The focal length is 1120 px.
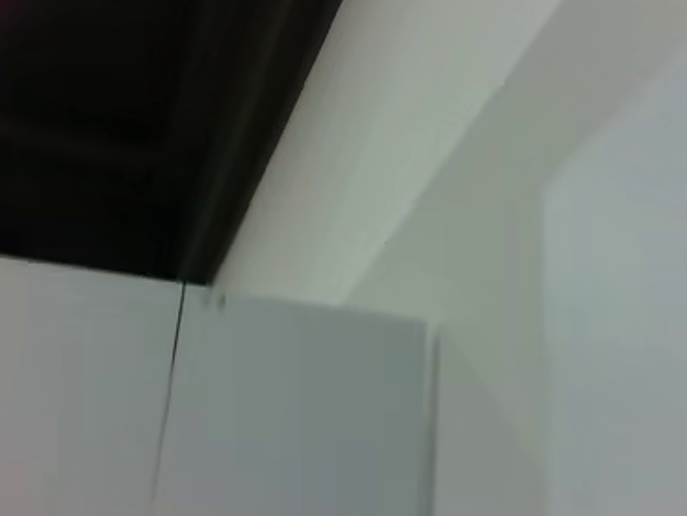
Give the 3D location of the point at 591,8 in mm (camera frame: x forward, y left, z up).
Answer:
(1287, -283, 285)

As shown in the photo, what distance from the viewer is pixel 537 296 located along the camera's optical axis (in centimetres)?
129.0

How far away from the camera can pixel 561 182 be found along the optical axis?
1.27m

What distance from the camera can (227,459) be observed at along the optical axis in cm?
149.6

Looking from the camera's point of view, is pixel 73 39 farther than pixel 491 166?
Yes

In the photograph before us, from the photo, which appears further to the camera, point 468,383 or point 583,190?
point 468,383

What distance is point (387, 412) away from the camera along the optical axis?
156.5cm

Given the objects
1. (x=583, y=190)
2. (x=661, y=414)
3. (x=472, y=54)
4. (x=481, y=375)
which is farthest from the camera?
(x=472, y=54)

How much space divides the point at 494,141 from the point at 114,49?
249.3 centimetres

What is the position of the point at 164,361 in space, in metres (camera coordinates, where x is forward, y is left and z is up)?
(1.531, 0.242, -0.140)

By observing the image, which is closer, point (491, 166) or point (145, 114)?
point (491, 166)

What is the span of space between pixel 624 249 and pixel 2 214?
3778 millimetres

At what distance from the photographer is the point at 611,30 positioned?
122.7cm

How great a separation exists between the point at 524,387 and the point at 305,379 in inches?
15.10

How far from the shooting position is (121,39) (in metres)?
3.71

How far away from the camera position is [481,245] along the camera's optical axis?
58.50 inches

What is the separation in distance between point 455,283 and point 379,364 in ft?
0.53

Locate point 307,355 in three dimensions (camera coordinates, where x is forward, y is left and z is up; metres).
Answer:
(1.576, 0.051, -0.137)

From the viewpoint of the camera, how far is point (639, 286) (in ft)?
3.47

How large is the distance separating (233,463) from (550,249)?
0.53 meters

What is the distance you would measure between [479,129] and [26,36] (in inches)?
105.34

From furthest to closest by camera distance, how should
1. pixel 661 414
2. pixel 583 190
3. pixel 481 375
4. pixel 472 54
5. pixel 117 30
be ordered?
pixel 117 30
pixel 472 54
pixel 481 375
pixel 583 190
pixel 661 414

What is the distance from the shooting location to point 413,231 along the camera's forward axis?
177.3 centimetres
